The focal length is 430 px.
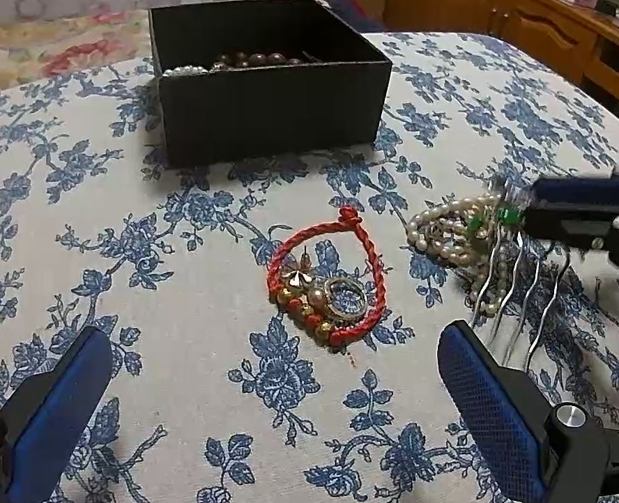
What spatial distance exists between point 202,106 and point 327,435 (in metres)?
0.160

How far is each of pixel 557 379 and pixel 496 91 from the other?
0.280 metres

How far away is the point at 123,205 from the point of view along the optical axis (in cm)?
20.3

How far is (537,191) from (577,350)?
80mm

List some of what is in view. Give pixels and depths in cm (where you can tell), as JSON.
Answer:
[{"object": "small green stone", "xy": [507, 216], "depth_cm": 18.1}, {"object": "blue floral cloth", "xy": [206, 432], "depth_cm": 13.7}, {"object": "ring", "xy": [342, 297]}]

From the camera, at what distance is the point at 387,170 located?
0.246m

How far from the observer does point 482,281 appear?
7.58 inches

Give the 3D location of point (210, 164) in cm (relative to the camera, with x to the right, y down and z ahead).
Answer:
(-5.5, -4.8, 23.1)

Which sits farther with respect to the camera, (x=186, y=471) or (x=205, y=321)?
(x=205, y=321)

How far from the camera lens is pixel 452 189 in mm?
241

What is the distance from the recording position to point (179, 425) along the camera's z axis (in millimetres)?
137

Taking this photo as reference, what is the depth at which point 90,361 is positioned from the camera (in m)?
0.094

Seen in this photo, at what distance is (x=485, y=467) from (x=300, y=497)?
0.227 feet

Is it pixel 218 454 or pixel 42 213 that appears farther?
pixel 42 213

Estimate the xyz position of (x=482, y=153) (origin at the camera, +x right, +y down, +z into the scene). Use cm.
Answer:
(12.0, -6.4, 27.2)

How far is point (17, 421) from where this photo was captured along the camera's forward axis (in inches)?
2.51

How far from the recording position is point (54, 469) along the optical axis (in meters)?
0.068

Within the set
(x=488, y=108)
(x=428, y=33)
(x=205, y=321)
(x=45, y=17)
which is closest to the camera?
(x=205, y=321)
